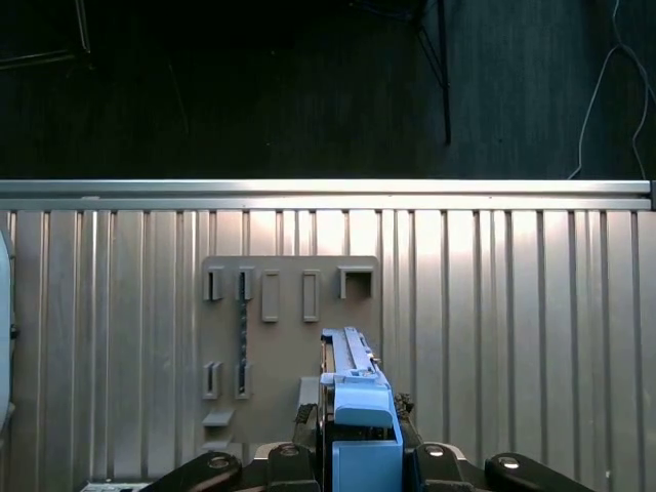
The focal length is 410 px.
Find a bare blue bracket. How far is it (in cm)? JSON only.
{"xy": [365, 465], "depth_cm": 11.5}
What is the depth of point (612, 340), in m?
0.49
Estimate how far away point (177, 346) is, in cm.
47.4
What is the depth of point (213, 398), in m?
0.45
